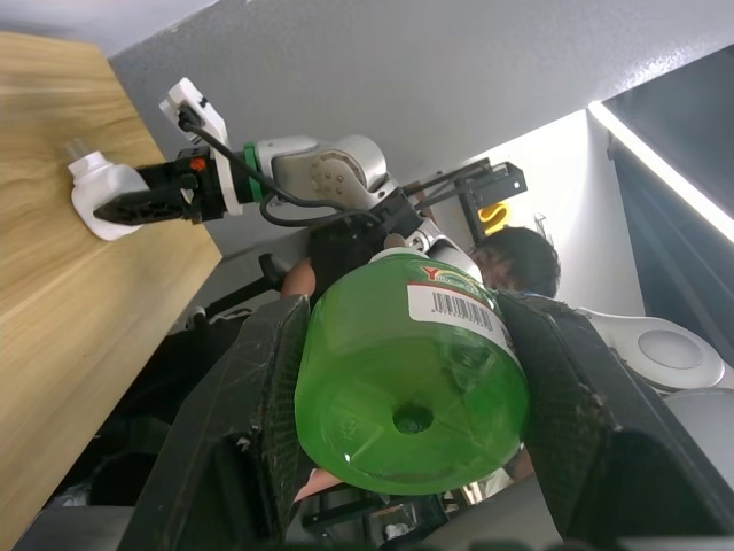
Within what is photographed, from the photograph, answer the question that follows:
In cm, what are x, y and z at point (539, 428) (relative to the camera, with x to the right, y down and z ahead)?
(2.9, 2.6, 7.6)

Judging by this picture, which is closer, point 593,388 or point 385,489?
point 593,388

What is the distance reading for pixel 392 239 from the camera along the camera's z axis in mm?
392

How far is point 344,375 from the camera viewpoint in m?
0.07

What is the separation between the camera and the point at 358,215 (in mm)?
389

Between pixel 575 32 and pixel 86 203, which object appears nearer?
pixel 86 203

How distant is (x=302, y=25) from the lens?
0.69 metres

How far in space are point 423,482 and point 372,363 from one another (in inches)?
1.15

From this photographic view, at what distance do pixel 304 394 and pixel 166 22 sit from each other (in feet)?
2.30

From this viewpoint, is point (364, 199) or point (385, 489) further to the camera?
point (364, 199)

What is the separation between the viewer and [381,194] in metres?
0.39

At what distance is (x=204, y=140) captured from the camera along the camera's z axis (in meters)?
0.36

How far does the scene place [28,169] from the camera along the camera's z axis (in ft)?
1.17

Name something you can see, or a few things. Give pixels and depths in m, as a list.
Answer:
- green bottle (407, 372): 0.074 m

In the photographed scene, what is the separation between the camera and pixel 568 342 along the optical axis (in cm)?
7.1

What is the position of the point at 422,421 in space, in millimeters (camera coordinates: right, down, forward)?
(9, 25, 77)

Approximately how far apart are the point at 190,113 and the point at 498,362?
359 millimetres

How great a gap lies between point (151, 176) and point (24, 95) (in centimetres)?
12.1
